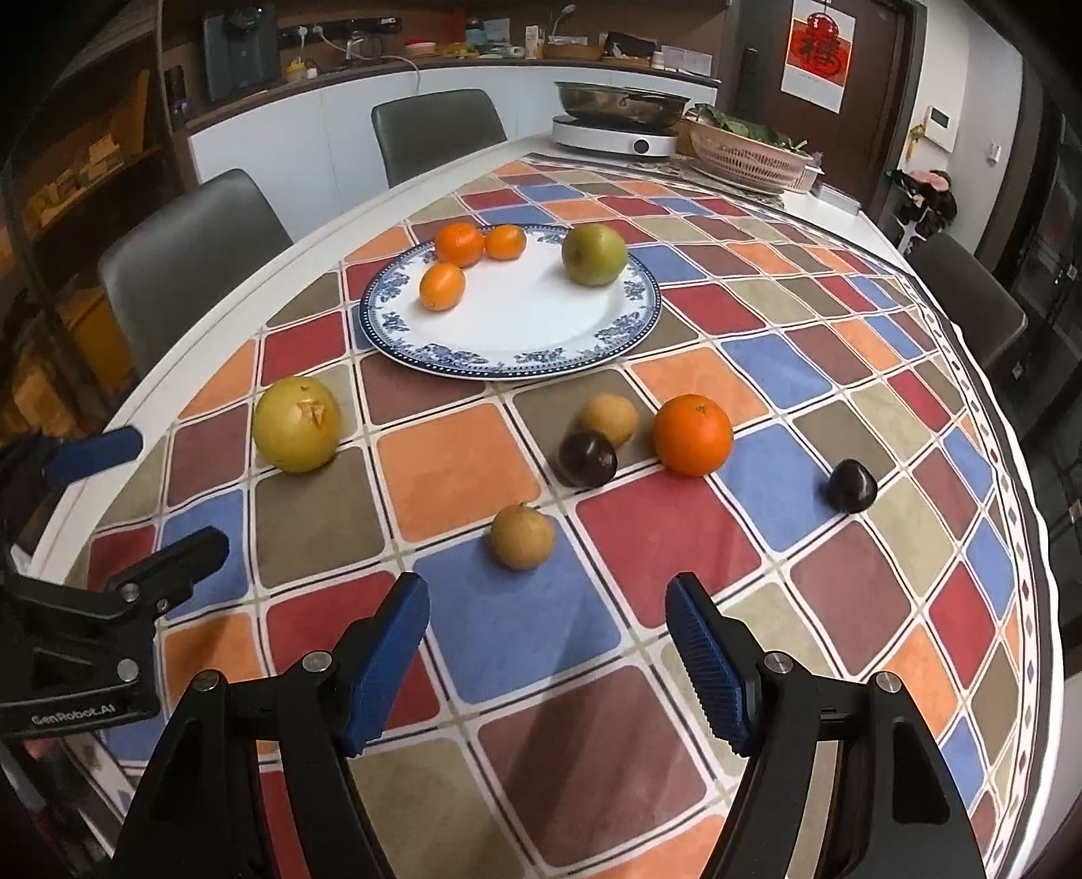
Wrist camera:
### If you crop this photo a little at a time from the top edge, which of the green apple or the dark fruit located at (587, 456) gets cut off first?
the green apple

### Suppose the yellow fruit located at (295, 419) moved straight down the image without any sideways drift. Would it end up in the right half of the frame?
no

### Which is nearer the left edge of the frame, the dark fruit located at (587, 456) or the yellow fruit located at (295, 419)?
the yellow fruit

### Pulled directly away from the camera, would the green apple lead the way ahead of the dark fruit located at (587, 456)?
yes

